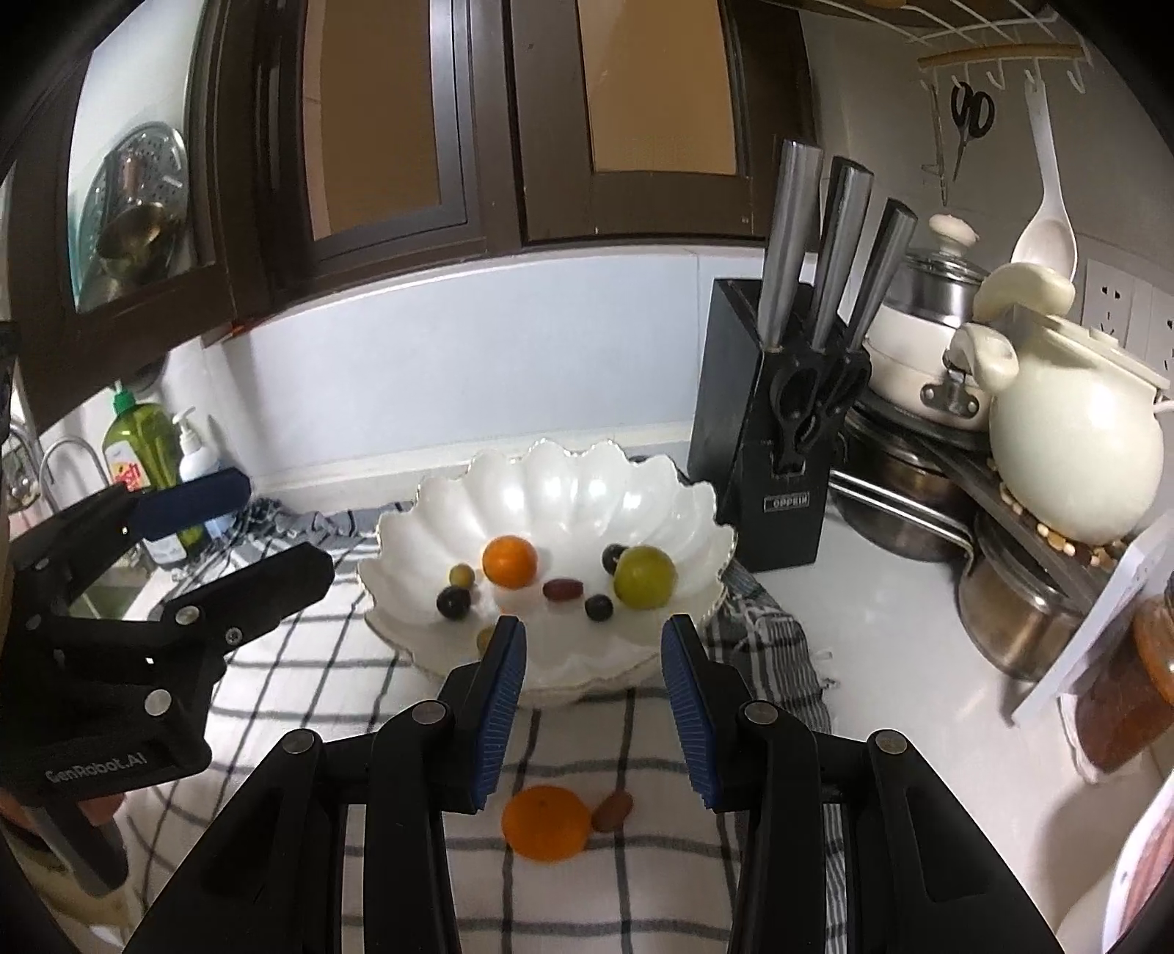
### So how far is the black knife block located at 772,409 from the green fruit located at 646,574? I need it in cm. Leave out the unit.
14.4

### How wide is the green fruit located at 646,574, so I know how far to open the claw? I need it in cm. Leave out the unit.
4.5

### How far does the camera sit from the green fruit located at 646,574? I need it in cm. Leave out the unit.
31.9

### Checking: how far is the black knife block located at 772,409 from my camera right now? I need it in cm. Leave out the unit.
27.1

